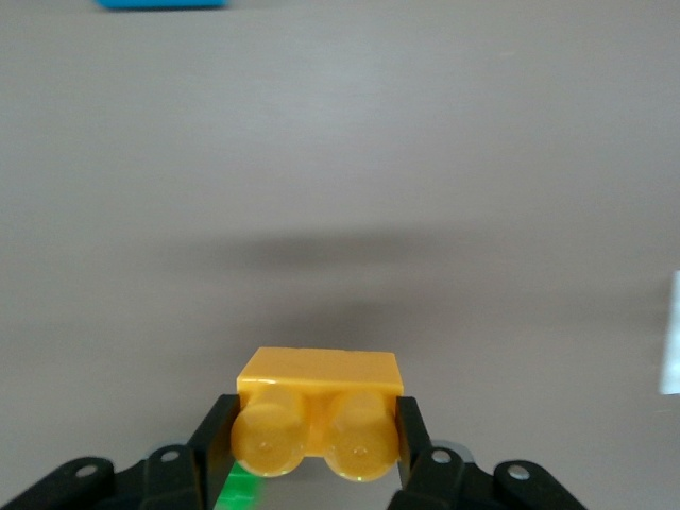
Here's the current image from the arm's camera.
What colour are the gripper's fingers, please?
Black
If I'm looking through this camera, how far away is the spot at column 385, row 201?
Around 35 centimetres.
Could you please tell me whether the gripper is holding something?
Yes, the gripper is holding an object between its fingers.
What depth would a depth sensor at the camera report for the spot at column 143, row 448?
The spot at column 143, row 448 sits about 39 centimetres away.
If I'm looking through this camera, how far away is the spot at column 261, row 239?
It's 35 centimetres away.
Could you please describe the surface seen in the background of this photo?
It is a plain, smooth grey surface with some soft shadows.
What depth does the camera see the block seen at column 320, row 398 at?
Somewhere near 15 centimetres.
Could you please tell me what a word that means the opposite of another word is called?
It is called an antonym.
